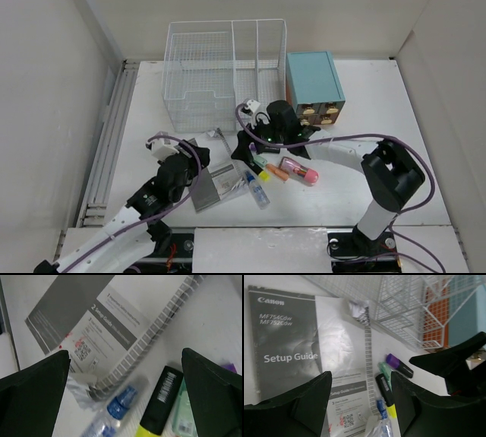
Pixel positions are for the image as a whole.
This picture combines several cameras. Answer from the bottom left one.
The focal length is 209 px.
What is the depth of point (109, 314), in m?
0.267
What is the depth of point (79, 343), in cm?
28.1
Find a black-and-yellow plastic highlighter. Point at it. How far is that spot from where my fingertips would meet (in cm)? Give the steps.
Where the fingertips would meet: at (125, 353), depth ≈ 14.9 cm
Black-and-yellow plastic highlighter: at (155, 410), depth ≈ 22.9 cm
Ahead = object depth - fingertip depth = 22.9 - 14.9 = 8.0 cm
Right of the fingertips ≈ 3.1 cm
Down from the fingertips ≈ 7.3 cm
Total distance = sqrt(ahead^2 + right^2 + down^2) = sqrt(8.0^2 + 3.1^2 + 7.3^2) = 11.3 cm
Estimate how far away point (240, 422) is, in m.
0.068
